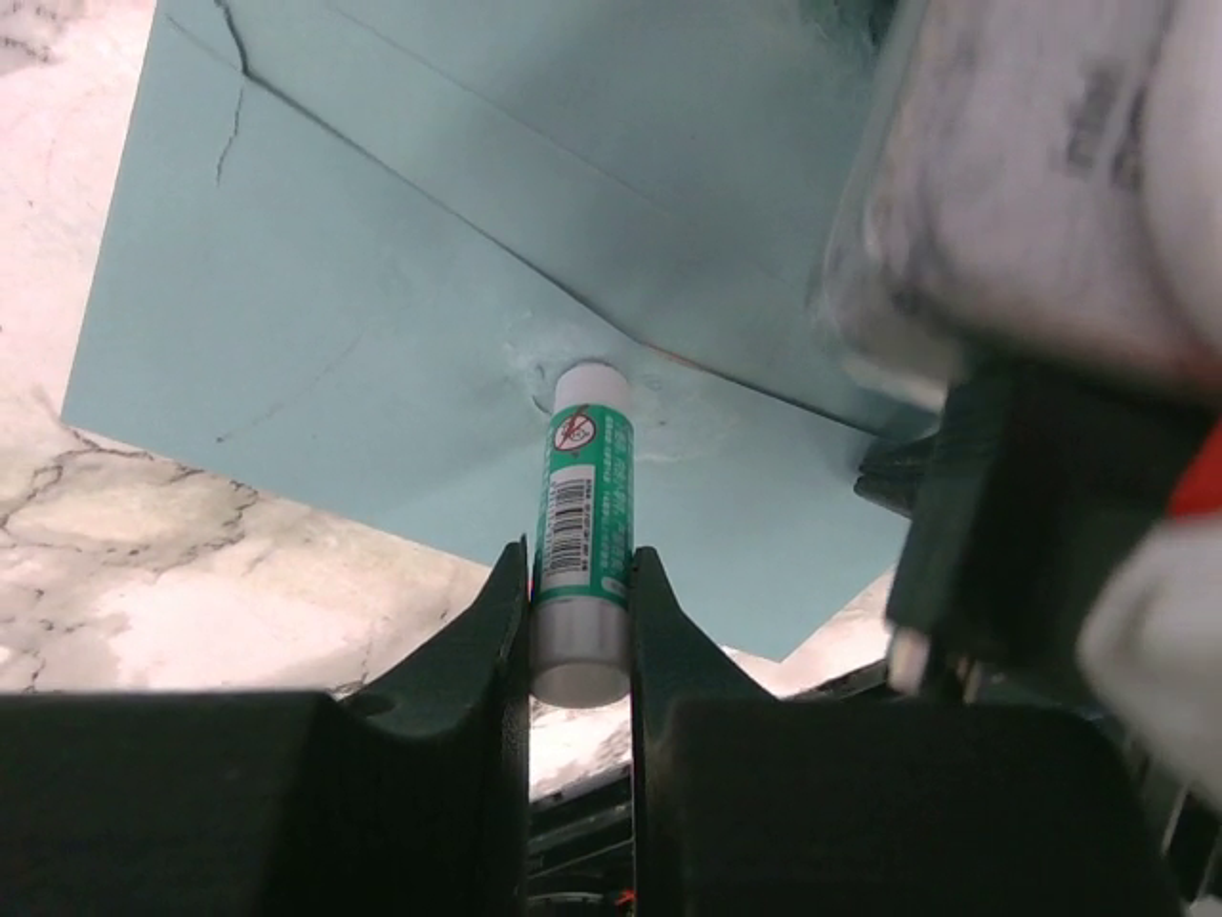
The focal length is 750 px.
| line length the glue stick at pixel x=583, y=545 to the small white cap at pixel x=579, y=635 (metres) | 0.018 |
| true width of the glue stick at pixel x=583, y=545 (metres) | 0.018 |
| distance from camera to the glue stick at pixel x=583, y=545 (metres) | 0.137 |
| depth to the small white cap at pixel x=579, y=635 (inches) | 4.9 |
